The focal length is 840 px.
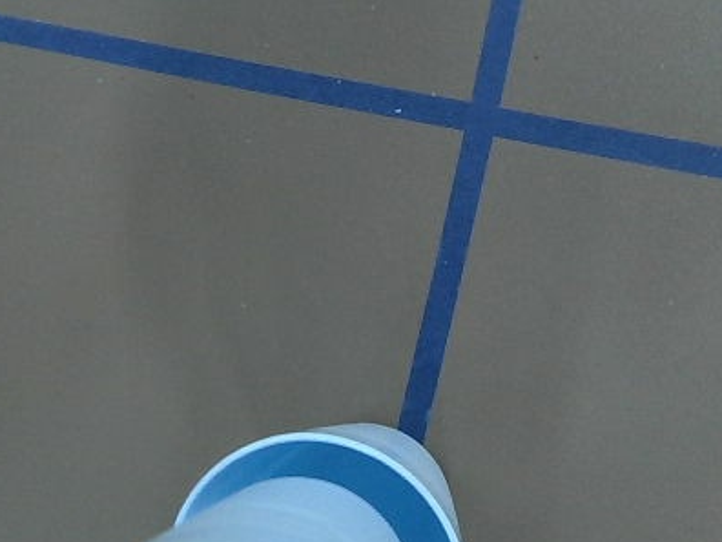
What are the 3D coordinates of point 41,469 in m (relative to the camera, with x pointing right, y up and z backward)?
(-0.117, -0.073, -0.309)

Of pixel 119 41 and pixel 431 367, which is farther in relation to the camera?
pixel 119 41

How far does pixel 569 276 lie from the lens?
0.277 metres

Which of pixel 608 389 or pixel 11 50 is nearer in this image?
pixel 608 389

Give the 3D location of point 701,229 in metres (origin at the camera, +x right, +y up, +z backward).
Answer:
(0.109, 0.014, -0.270)

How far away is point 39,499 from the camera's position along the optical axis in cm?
30.9

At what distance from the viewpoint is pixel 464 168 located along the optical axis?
0.284m

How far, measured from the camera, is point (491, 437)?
281mm

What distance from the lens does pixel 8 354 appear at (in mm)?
313

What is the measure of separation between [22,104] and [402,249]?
0.504 ft

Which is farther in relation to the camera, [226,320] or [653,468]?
[226,320]

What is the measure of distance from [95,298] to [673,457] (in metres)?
0.206

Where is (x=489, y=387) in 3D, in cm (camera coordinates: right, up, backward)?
(4.3, -3.9, -28.1)

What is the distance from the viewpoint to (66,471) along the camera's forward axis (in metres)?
0.308

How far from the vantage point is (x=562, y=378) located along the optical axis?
27.7cm

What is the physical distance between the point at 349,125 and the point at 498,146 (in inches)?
2.05

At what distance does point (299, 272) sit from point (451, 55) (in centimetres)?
9.1

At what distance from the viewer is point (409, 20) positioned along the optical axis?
11.36 inches

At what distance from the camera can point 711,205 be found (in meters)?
0.270

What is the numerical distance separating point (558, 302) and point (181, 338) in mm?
132
